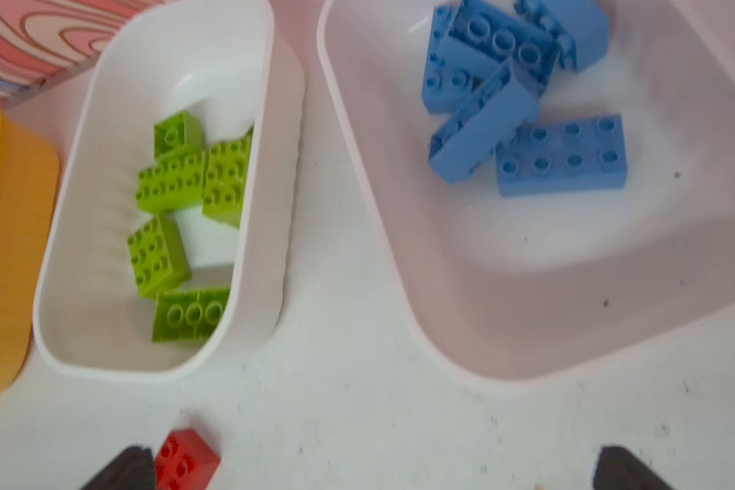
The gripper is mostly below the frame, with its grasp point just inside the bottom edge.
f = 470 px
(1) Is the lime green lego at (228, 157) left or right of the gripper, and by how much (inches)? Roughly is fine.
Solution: Left: 3in
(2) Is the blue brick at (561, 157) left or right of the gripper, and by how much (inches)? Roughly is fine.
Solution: Right: 4in
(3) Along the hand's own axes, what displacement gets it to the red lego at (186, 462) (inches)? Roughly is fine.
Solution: Left: 4in; down: 7in; forward: 5in
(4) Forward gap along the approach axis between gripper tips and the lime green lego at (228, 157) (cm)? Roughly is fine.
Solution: 23cm
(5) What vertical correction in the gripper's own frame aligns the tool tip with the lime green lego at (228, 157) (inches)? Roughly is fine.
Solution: Down: 1in
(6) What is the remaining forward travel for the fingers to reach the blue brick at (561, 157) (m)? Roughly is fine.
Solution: 0.17m
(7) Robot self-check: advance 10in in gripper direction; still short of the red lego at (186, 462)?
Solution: No
